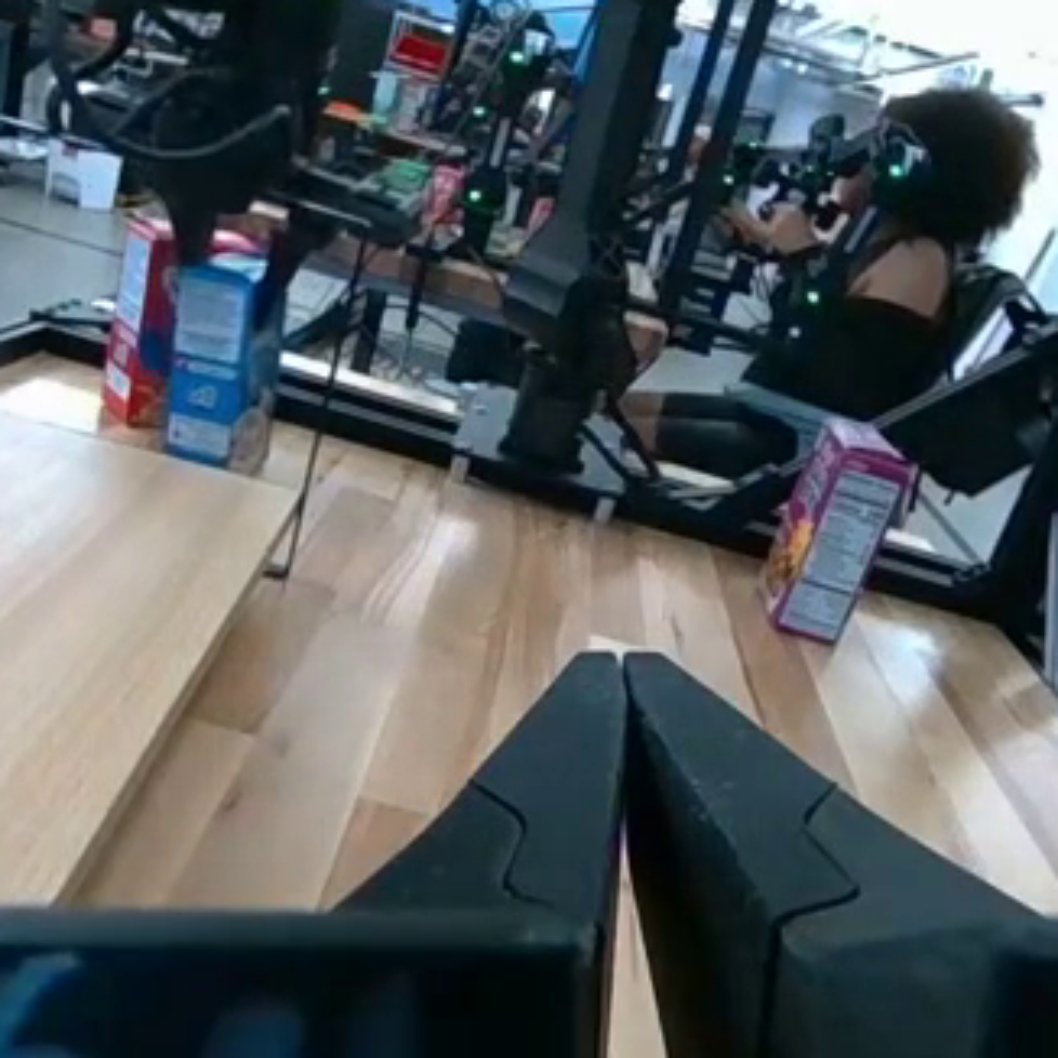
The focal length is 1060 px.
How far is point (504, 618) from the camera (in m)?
0.56
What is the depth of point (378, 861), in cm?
36.0
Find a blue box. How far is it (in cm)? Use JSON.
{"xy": [228, 332], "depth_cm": 57.4}
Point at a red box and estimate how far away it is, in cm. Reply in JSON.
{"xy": [144, 322], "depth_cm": 64.3}
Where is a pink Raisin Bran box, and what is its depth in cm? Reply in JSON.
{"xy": [842, 507], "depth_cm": 62.3}
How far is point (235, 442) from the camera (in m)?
0.60
